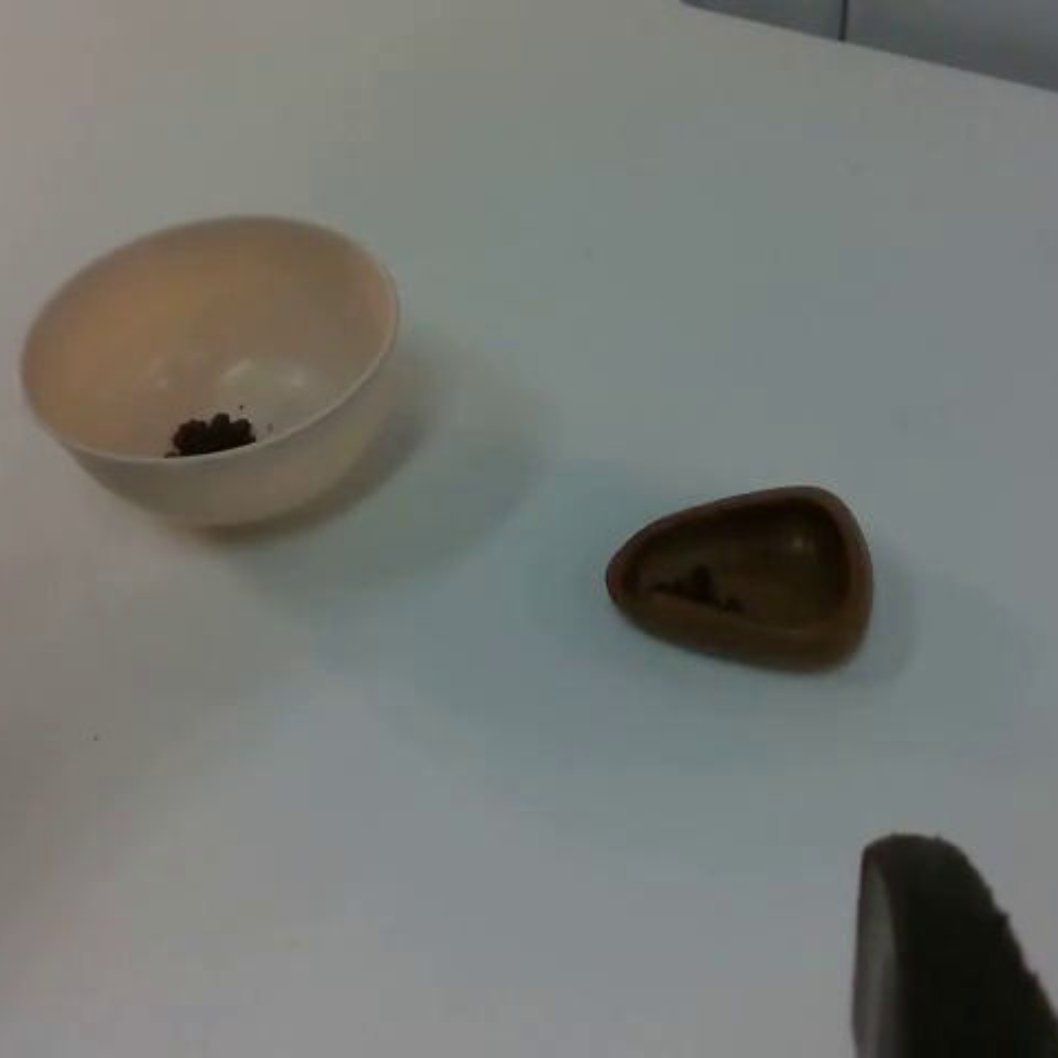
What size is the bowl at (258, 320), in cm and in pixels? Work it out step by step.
Physical size: about 13.8 cm
Opposite edges: (23, 372), (386, 372)
Size in pixels = 386 - 23 = 363 px
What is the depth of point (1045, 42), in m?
0.730
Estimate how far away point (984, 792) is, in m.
0.435
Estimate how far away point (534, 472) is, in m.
0.549
